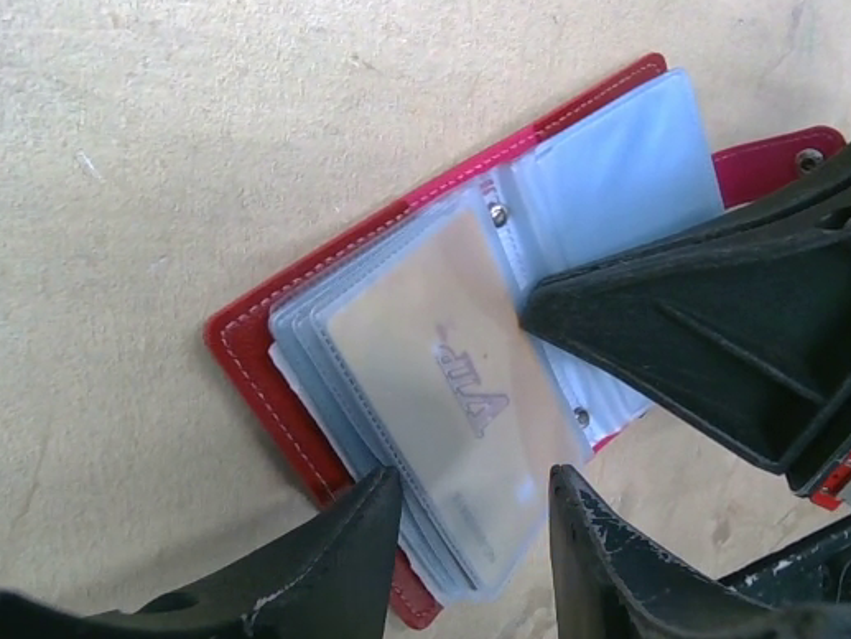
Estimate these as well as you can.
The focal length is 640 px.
To tow the red cover seen at <754, 168> closer to the centre of the photo, which side of it should the rope be tied to, left or right? Left
Placing a thin print of this photo face down on a lightbox and looking down through the paper, which side would the red cover seen at <754, 168> appear on: left or right? Left
